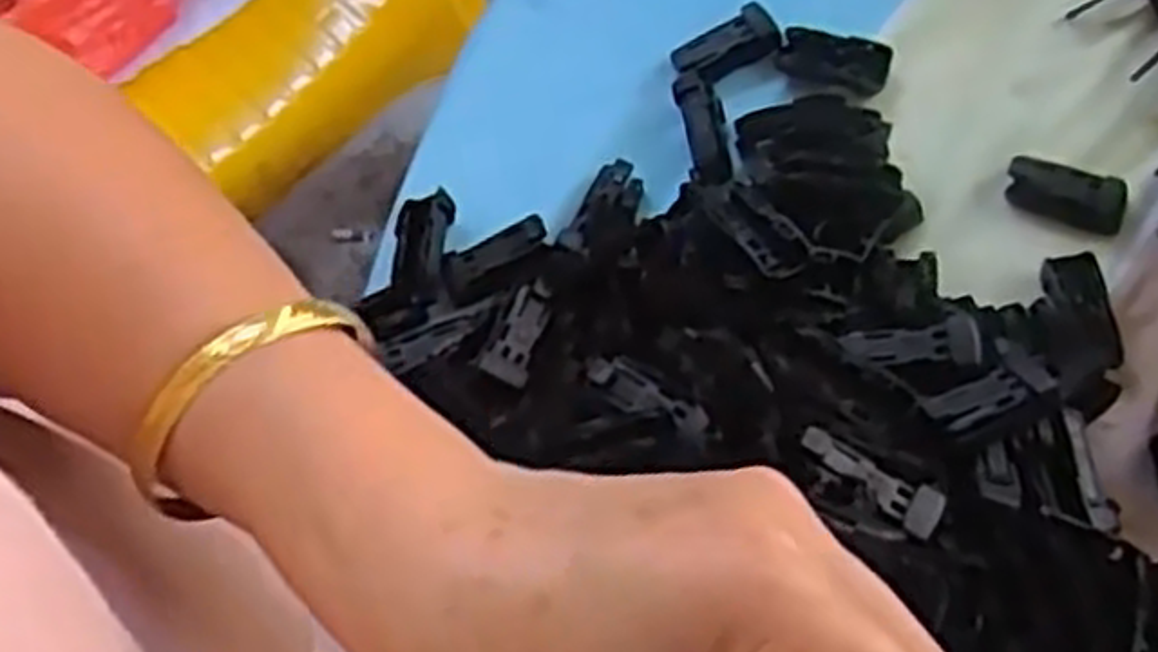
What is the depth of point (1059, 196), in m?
0.51
